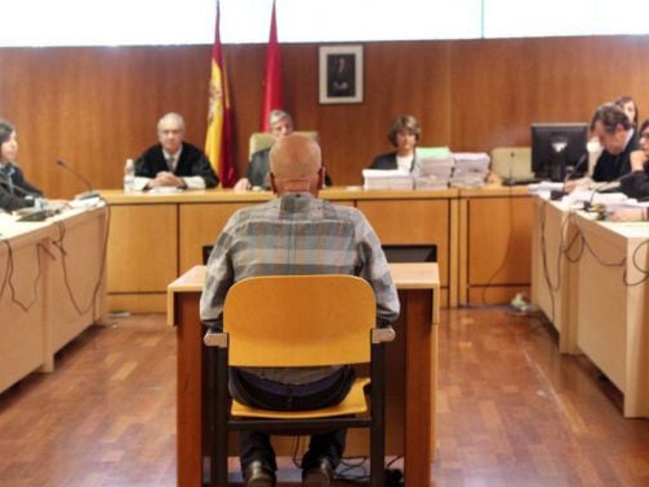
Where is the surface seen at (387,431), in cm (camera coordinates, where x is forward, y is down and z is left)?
(447, 65, -22)

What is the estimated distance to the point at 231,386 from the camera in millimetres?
3607

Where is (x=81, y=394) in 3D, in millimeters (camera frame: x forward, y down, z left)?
(6047, 711, 1149)

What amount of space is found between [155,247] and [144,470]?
3.83 m

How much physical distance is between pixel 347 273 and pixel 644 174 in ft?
13.1

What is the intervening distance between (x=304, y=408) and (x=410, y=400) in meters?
0.65

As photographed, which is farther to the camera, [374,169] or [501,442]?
[374,169]

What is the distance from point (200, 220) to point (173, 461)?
3.75 meters

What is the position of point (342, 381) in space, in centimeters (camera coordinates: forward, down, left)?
(359, 38, -5)

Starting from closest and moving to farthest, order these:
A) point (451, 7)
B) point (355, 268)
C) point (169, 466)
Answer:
point (355, 268) → point (169, 466) → point (451, 7)

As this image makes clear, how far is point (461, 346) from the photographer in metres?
7.23

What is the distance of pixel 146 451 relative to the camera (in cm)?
498

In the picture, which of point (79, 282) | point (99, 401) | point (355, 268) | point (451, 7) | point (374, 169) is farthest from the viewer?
point (451, 7)

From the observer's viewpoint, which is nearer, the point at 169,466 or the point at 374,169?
the point at 169,466

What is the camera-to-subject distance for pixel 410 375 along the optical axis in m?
4.12

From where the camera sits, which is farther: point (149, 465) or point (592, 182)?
point (592, 182)

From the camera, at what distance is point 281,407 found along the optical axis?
3540 mm

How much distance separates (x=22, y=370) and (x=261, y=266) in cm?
284

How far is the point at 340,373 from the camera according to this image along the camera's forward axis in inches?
142

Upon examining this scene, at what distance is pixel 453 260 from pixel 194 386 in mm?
4749

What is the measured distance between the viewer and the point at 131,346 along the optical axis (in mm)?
7299

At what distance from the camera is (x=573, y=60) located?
10006 mm

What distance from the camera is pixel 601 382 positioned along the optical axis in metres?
6.22
